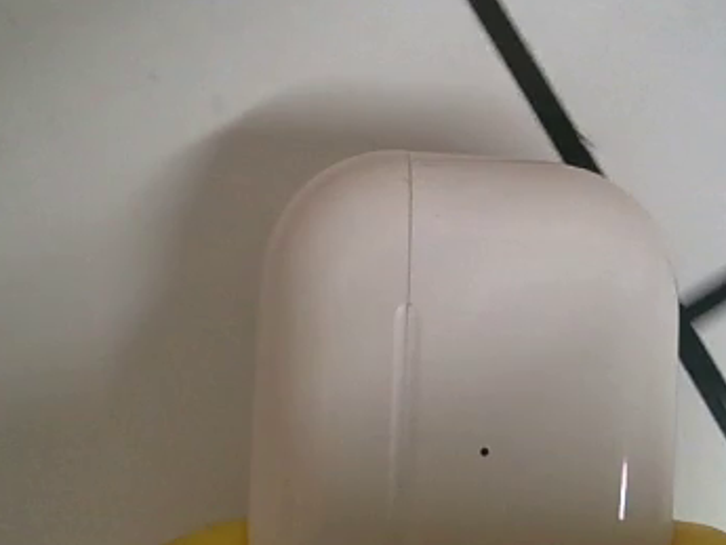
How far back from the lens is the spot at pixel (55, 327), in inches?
4.1in.
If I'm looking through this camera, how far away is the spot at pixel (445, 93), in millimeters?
107mm.
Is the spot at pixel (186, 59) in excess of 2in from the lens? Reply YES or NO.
YES.
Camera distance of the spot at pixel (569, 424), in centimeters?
7.7cm.
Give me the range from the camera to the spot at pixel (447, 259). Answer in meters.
0.079m.
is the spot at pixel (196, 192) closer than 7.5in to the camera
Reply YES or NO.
YES.
